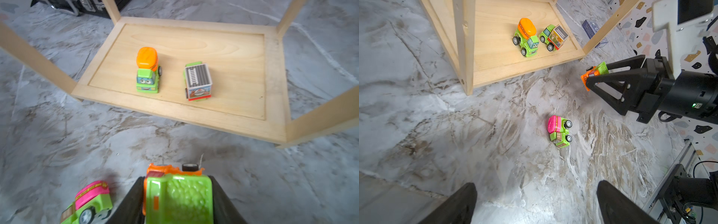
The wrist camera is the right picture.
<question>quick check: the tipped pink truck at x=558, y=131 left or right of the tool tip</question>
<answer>Right, as far as I can tell.</answer>
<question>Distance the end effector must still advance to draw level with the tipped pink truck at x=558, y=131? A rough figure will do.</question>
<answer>12 cm along the approach axis.</answer>
